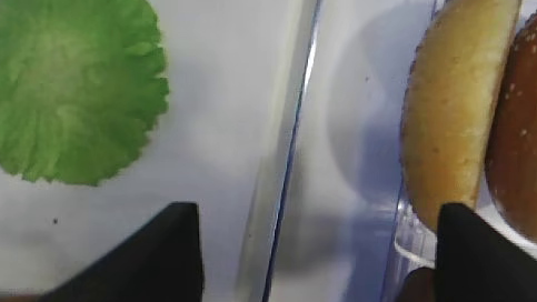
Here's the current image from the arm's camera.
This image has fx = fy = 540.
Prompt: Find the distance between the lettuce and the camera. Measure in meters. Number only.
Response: 0.289

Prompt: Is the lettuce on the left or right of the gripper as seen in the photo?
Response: left

